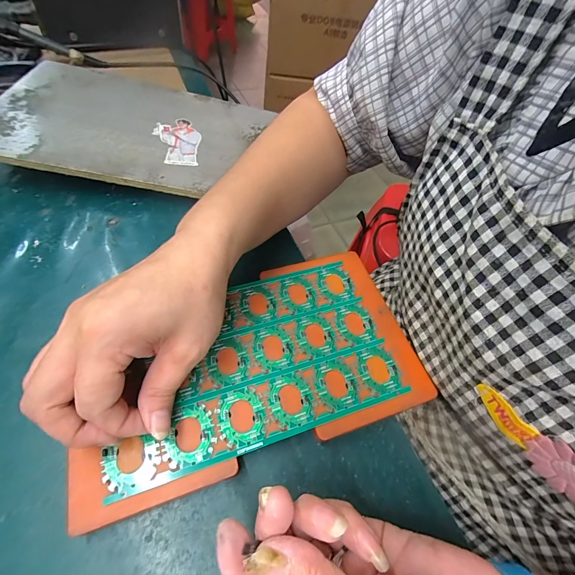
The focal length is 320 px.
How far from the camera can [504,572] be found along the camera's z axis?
0.474 ft

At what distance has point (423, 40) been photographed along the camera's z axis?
0.710 ft

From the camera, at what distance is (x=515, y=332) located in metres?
0.162

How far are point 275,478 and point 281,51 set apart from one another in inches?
60.56

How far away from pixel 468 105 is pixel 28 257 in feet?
1.170

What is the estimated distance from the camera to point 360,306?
26.4 centimetres

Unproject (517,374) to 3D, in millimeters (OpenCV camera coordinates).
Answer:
(118, 45, 163)

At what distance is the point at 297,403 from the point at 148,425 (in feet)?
0.304

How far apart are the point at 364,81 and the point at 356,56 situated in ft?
0.091

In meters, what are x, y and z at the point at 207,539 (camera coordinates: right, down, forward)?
(-0.047, 0.147, 0.186)

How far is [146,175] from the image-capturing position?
31.7 cm

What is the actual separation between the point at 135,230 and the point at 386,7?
27.4cm

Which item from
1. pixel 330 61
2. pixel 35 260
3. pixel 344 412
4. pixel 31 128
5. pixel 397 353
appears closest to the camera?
pixel 344 412

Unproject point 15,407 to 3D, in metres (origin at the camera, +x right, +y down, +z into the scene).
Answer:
(-0.184, 0.081, 0.216)

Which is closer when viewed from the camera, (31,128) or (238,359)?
(238,359)

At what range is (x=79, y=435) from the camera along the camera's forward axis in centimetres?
17.0

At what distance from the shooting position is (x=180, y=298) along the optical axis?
173 millimetres

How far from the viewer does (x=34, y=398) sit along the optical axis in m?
0.158

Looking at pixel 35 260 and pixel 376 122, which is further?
pixel 35 260

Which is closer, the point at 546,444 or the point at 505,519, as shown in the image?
the point at 546,444

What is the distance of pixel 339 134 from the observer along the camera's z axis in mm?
295

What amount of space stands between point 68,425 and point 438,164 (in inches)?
10.73

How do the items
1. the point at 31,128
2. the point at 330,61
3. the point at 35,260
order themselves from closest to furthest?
1. the point at 35,260
2. the point at 31,128
3. the point at 330,61
